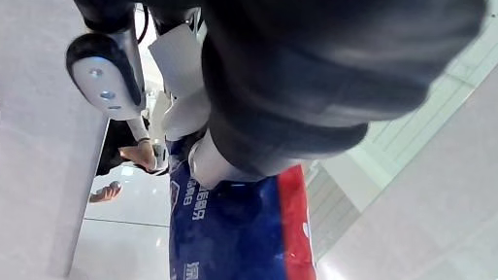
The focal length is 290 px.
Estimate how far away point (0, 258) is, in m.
0.514
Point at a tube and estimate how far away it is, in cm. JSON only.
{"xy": [240, 275], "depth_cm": 9.1}
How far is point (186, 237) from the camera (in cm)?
10.7
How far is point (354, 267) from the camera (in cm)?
86.3
